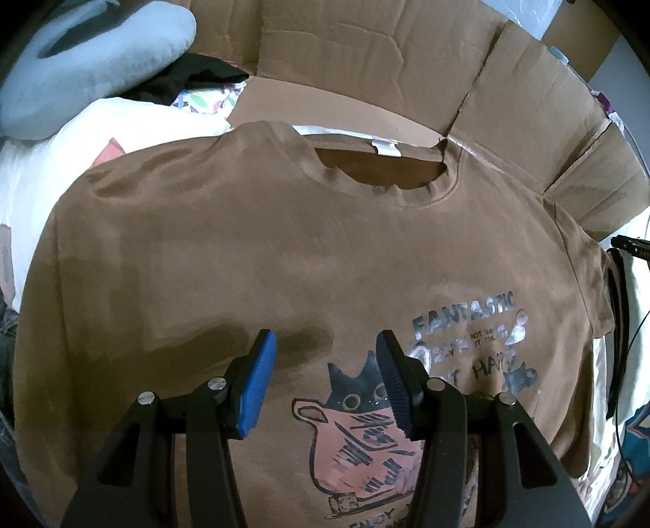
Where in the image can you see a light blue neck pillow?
(94,53)

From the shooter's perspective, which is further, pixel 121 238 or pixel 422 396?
pixel 121 238

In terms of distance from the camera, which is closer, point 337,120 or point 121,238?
point 121,238

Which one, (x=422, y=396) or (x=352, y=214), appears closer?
(x=422, y=396)

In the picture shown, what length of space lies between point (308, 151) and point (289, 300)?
0.12 metres

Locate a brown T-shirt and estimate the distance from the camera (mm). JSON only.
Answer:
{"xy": [252, 243], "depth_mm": 156}

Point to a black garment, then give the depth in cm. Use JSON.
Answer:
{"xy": [195, 77], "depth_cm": 17.7}

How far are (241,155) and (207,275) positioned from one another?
0.311 ft

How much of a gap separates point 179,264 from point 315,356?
4.02 inches

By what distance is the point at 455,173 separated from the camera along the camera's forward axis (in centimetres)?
22.3

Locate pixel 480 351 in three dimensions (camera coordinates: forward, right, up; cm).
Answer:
(15.9, 12.0, -6.3)

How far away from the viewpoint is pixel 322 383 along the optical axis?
137mm

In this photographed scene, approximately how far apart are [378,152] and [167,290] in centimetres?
20.7

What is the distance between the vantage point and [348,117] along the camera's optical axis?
0.28 metres

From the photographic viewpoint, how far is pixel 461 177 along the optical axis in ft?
0.73

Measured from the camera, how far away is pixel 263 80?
0.29 m

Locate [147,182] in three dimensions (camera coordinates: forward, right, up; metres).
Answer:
(0.135, -0.125, 0.061)

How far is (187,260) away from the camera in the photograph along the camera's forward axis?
14.2 cm

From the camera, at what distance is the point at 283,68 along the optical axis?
0.27m

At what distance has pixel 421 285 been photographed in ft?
0.56
